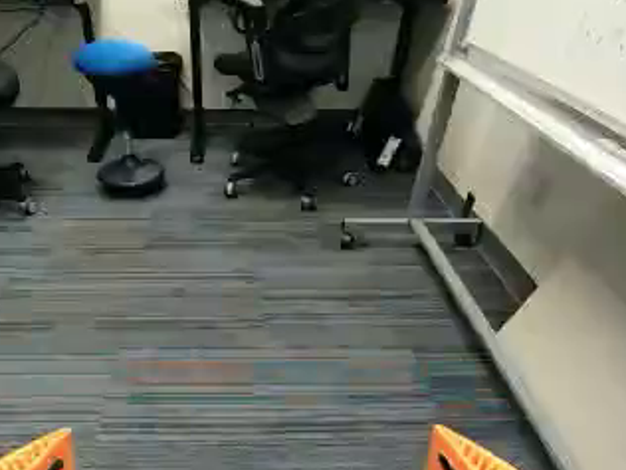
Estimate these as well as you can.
the blue stool located at (119, 60) further than 4 m from cam
Reply YES or NO.
NO

Pixel (411, 431) is less than 2 m from camera, true? Reply YES or NO.
YES

which is deeper pixel (407, 328) or pixel (315, 26)
pixel (315, 26)

